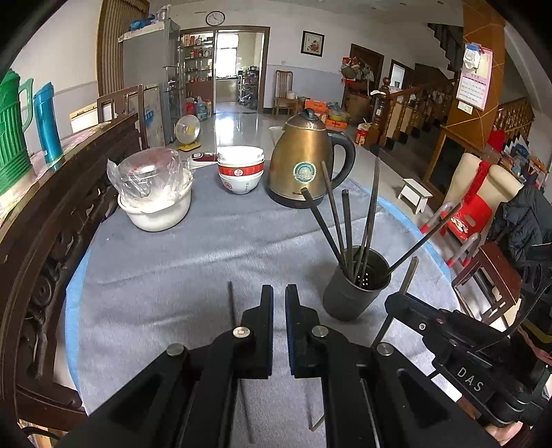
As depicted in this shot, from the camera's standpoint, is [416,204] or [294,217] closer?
[294,217]

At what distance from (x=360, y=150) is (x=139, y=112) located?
2832 millimetres

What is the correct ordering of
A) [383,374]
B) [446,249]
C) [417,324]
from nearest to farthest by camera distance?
[383,374], [417,324], [446,249]

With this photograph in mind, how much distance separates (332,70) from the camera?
3.437 m

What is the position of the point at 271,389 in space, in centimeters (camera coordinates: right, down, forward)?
(-0.5, 20.5, 23.1)

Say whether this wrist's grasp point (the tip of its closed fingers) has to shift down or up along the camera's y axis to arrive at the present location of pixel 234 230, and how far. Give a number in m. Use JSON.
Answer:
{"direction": "up", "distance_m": 0.049}

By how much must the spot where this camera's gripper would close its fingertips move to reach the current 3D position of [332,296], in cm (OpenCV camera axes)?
(8.6, 5.4, 16.9)

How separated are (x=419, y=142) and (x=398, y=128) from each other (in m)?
0.387

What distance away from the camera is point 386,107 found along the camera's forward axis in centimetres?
230.7

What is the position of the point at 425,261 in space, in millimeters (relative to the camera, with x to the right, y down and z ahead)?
(352, 58, 403)

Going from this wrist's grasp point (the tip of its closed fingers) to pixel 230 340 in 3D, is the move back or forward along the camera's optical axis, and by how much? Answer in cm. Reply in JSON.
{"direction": "back", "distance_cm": 5.7}

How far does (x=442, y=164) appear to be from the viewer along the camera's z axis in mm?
1638

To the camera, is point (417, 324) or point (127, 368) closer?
point (417, 324)

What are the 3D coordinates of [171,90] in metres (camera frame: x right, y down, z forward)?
(-1.371, -1.932, 2.039)

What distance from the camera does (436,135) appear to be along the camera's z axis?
89.92 inches

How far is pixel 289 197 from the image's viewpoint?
1.639 feet

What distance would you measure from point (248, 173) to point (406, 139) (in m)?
3.330

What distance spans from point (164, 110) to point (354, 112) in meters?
3.815

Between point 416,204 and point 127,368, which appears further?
point 416,204

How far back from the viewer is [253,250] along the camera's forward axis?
1.339 ft

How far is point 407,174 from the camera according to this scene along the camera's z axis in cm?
217.0

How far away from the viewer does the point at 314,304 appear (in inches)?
13.13

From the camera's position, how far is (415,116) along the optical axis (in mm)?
2407

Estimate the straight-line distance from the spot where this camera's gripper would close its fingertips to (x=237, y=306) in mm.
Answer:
214

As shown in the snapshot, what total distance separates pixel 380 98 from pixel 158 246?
130.08 inches

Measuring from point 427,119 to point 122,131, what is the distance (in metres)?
3.936

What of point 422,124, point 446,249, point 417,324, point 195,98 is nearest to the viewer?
point 417,324
